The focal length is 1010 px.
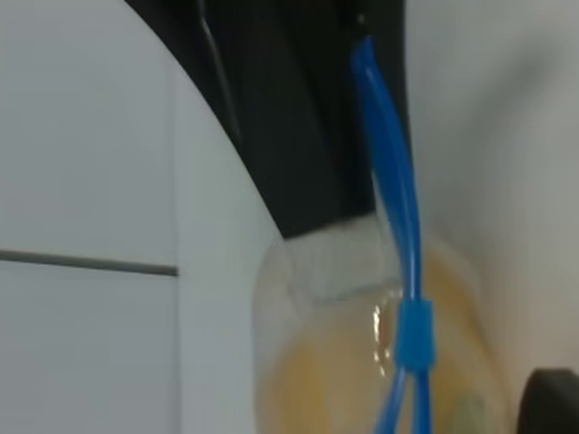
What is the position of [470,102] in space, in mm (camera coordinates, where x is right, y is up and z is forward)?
(71, 46, 407)

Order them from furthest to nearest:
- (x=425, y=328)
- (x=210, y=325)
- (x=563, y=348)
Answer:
1. (x=210, y=325)
2. (x=563, y=348)
3. (x=425, y=328)

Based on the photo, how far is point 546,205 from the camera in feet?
1.172

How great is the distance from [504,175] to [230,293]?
19.8 centimetres

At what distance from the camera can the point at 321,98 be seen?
0.180 metres

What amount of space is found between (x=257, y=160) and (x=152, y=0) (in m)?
0.037

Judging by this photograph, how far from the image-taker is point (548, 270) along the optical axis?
35.2 cm

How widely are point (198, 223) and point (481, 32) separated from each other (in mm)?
229

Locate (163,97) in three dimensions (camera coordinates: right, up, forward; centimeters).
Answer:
(-7.9, 7.5, 62.9)

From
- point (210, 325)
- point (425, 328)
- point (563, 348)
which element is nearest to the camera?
point (425, 328)

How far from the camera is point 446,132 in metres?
0.417

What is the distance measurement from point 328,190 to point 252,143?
19mm

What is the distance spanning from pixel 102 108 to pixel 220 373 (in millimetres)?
185

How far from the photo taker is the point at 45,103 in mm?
593

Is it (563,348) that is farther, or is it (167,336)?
(167,336)

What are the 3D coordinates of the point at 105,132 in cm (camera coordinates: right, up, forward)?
(-11.1, 5.1, 60.3)

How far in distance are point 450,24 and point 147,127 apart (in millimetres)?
245

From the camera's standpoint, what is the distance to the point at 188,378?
564 millimetres

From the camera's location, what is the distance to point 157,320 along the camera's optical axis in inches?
22.64

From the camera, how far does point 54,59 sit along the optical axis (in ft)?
1.992

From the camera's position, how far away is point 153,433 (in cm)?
55.2

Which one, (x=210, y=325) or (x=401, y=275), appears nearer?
(x=401, y=275)
